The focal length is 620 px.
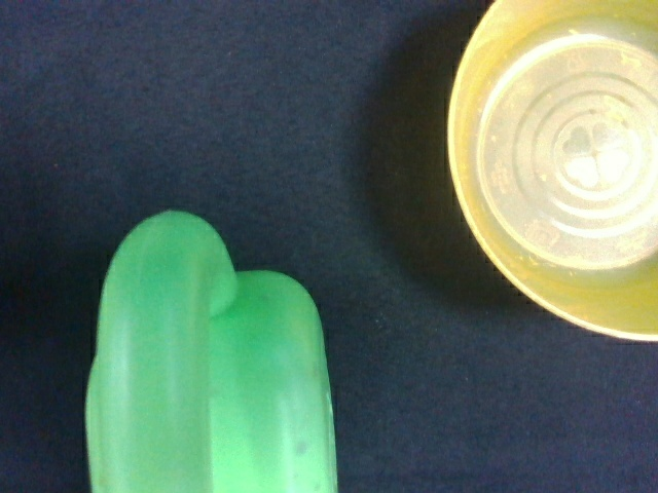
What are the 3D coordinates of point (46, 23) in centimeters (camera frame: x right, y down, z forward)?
(-10.4, -8.2, 23.1)

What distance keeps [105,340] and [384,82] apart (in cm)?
15.2

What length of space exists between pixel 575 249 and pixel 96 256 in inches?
6.90

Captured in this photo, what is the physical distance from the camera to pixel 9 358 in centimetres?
23.3

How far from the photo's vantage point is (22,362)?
0.233 meters

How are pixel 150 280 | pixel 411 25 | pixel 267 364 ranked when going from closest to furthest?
1. pixel 150 280
2. pixel 267 364
3. pixel 411 25

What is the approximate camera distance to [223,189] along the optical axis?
0.231 m

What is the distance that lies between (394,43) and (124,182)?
0.111 m

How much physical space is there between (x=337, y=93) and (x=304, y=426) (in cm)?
12.6

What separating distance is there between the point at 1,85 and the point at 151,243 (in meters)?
0.150

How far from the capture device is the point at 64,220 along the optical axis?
0.761 ft

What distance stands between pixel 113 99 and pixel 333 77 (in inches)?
3.19

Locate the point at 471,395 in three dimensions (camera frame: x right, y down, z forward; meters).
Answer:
(0.052, 0.055, 0.231)

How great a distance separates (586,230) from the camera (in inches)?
8.99

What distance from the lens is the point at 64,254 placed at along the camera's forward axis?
232 mm

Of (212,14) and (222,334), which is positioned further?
(212,14)

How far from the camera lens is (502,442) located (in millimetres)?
231

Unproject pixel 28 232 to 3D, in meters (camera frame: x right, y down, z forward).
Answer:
(-0.111, -0.006, 0.232)

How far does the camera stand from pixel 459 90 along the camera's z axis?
0.181 m

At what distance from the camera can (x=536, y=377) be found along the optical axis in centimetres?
23.0

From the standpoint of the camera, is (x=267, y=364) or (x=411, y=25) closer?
(x=267, y=364)

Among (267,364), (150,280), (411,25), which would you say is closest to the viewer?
(150,280)

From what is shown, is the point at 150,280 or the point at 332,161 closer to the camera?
the point at 150,280
